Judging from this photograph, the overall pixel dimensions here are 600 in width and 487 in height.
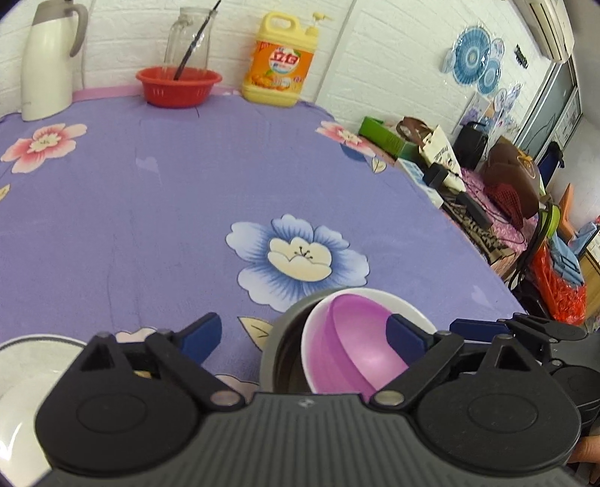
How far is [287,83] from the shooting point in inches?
22.58

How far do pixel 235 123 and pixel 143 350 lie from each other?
471 mm

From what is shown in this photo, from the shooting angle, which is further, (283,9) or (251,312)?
(283,9)

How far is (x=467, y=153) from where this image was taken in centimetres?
121.4

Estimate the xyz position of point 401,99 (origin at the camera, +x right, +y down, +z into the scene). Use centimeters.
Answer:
(34.7, -56.3, 90.5)

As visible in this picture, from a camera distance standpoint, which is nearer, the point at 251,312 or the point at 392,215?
the point at 251,312

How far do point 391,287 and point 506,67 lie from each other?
1566 mm

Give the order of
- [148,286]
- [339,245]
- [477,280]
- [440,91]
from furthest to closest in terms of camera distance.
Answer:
[440,91], [477,280], [339,245], [148,286]

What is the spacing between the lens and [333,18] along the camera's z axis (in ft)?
1.882

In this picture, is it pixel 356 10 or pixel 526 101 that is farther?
pixel 526 101

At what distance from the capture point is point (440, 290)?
30.5 centimetres

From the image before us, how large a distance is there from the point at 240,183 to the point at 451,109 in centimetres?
118.8

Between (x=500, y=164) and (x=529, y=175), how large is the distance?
0.571ft

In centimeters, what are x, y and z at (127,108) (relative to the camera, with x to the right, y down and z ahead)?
(-34.7, -27.0, 40.1)

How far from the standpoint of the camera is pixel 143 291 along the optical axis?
186 mm

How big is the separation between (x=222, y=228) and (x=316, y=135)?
34.0 centimetres

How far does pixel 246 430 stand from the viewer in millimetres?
49

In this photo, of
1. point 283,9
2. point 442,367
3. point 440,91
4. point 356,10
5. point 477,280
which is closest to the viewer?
point 442,367

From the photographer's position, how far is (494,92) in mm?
1082

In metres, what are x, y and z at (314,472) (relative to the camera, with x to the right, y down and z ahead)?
(0.001, 0.040, 0.038)

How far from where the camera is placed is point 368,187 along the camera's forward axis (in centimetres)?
42.9

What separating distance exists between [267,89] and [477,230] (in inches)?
26.27

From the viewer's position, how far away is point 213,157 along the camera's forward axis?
1.154 feet
